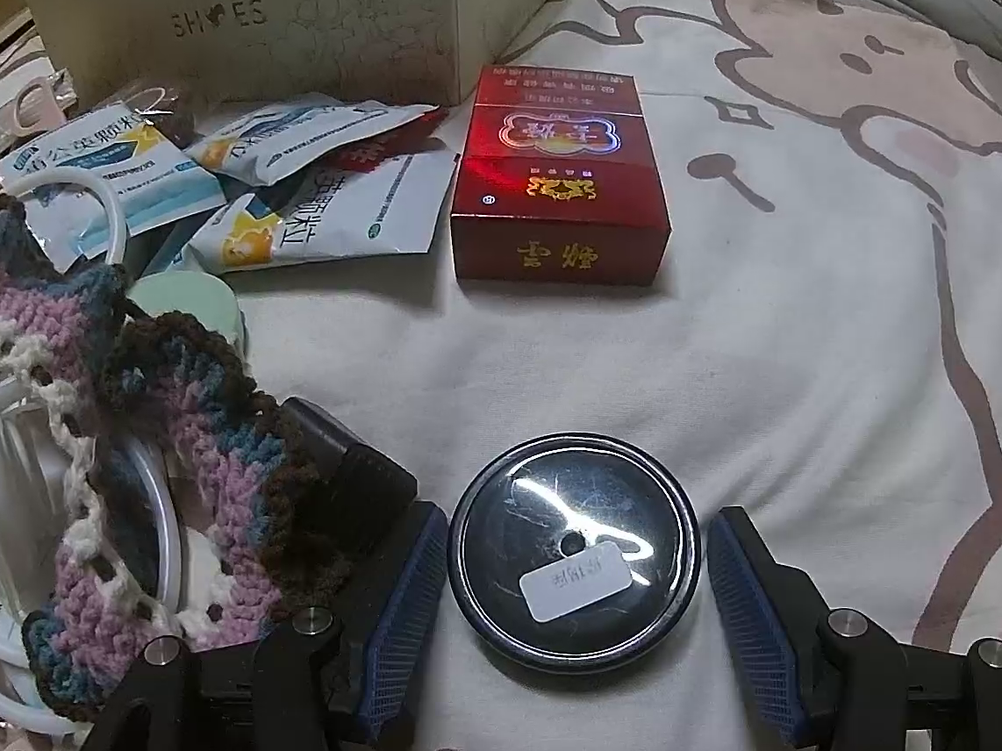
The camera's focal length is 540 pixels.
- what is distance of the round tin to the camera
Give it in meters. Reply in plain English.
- The round tin sits about 0.100 m away.
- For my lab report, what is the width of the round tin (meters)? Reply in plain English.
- Close to 0.046 m.
